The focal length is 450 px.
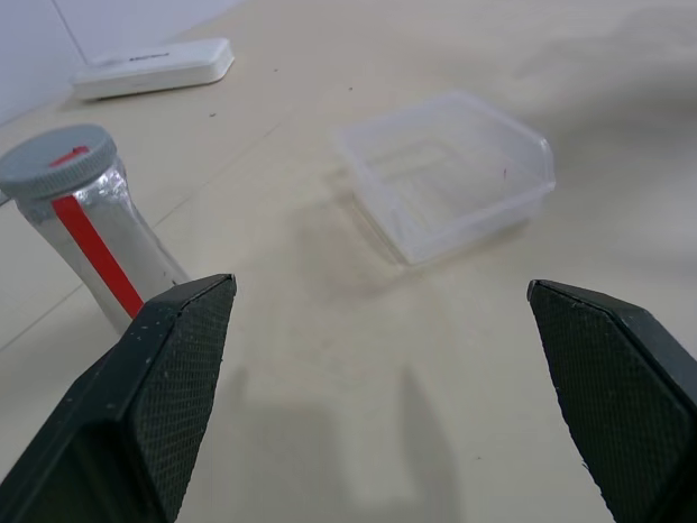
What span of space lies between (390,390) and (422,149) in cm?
21.7

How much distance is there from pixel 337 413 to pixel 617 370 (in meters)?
0.16

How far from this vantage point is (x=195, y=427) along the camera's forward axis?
76 millimetres

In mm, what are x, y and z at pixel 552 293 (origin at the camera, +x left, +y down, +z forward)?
(-43, 7, 92)

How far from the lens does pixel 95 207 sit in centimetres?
17.5

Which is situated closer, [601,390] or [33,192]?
[601,390]

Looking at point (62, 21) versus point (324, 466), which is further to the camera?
point (62, 21)

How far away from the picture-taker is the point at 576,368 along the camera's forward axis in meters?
0.08

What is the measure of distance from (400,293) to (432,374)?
5.8 cm

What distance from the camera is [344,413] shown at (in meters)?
0.21

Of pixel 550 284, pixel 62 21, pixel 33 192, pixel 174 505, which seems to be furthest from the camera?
pixel 62 21

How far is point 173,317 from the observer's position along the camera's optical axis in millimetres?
72

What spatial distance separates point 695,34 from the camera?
0.44 m

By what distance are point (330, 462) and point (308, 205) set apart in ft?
0.65

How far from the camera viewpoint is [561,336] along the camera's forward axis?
8.8cm

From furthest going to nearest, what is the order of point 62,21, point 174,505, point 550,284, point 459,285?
point 62,21 > point 459,285 > point 550,284 > point 174,505

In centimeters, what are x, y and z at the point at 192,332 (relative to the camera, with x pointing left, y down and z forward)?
(2.7, 1.2, 7.6)

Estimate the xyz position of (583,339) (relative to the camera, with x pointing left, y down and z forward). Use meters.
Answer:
(-0.043, 0.014, 0.080)

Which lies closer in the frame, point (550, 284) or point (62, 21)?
point (550, 284)

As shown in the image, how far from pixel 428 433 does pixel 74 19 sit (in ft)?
2.31

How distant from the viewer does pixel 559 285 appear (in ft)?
0.31

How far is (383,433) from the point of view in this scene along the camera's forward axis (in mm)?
199

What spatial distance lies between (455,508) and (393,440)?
0.04 meters
